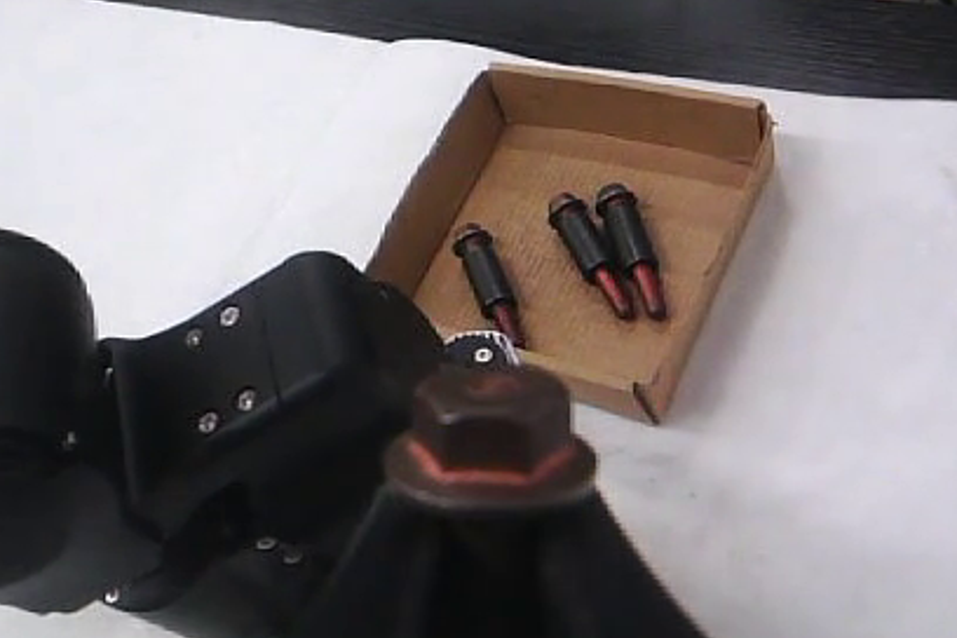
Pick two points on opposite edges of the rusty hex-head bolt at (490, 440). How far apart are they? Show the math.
Real size ~ 1.3 cm
Edge pixels: (490, 371), (490, 510)
Size in the image = 510 - 371 = 139 px
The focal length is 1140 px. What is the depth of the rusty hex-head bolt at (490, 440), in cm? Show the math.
Distance = focal length * real size / size in the image = 1140 * 1.3 / 139 = 10.7 cm
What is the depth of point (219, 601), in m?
0.332
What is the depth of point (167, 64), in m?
0.756
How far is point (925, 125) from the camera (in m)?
0.544
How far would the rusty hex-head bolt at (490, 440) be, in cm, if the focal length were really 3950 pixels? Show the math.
Distance = focal length * real size / size in the image = 3950 * 1.3 / 139 = 36.9 cm
